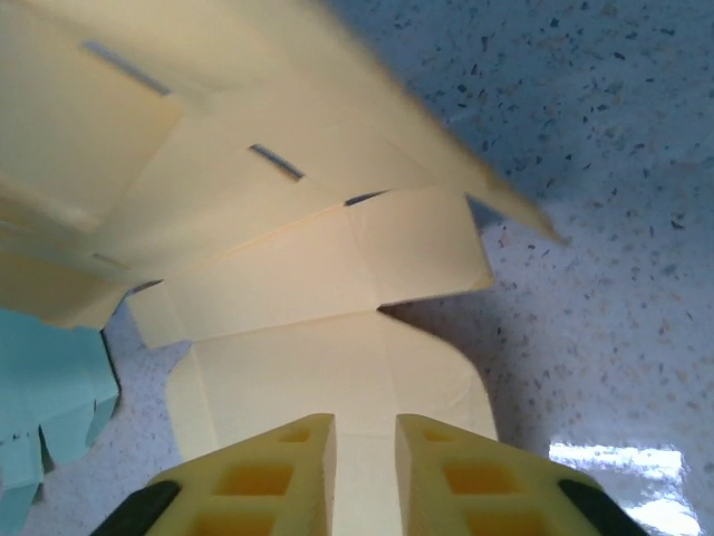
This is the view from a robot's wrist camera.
Input: From the camera, how far is the surface at (x=228, y=399)? Give it in cm.
Output: 23.7
Input: Could you estimate how far the surface at (x=96, y=314) is from the camera? Give it in cm.
Output: 27.3
Input: Estimate depth: the surface at (x=466, y=123). Give it in cm.
Output: 15.3
Input: Please give distance of the surface at (x=463, y=348) from the surface at (x=466, y=123). Give it in cm.
Output: 8.1
Input: Need to know if the surface at (x=665, y=136) is further from the camera than the surface at (x=322, y=518).
Output: Yes
Input: What's the depth of the surface at (x=463, y=348) in this frame? Give it in cm.
Output: 16.3
